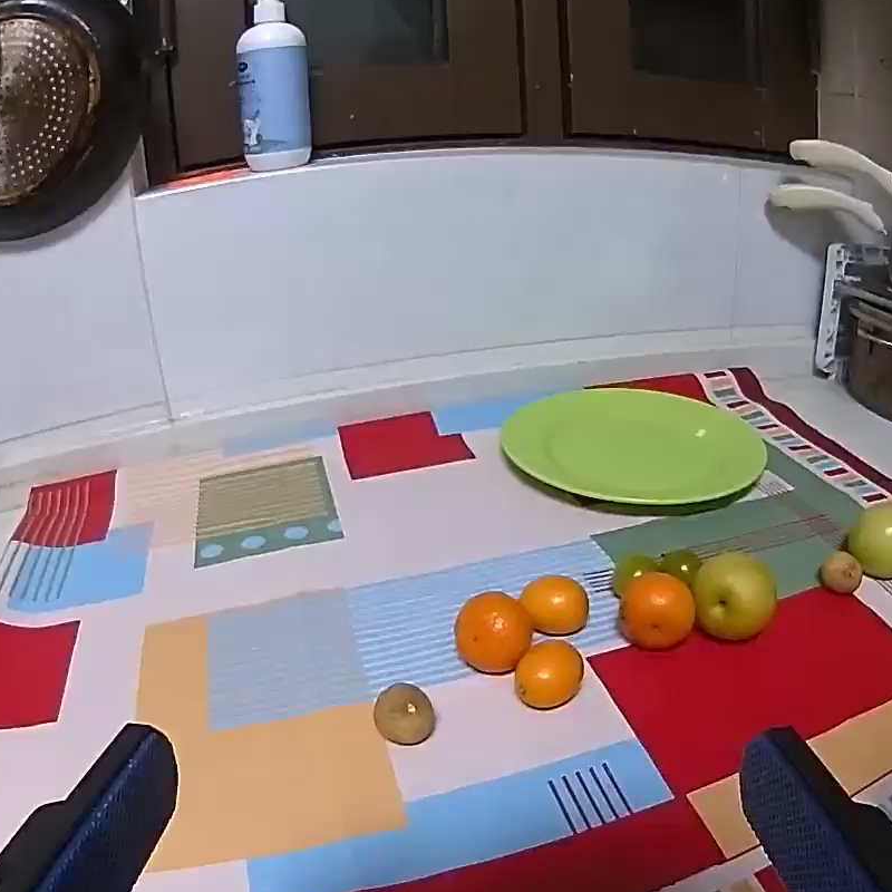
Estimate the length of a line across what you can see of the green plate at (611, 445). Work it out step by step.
Actual size ≈ 21.9 cm
Opposite edges: (501, 430), (765, 463)
Size in pixels = sqrt((765 - 501)^2 + (463 - 430)^2) = 266 px
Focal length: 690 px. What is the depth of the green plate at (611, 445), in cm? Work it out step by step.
Distance = focal length * actual size / size in pixels = 690 * 21.9 / 266 = 56.8 cm
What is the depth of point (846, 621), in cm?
36.2
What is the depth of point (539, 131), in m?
0.599
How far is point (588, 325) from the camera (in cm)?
65.3
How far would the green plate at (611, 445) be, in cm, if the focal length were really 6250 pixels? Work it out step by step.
Distance = focal length * actual size / size in pixels = 6250 * 21.9 / 266 = 514.6 cm
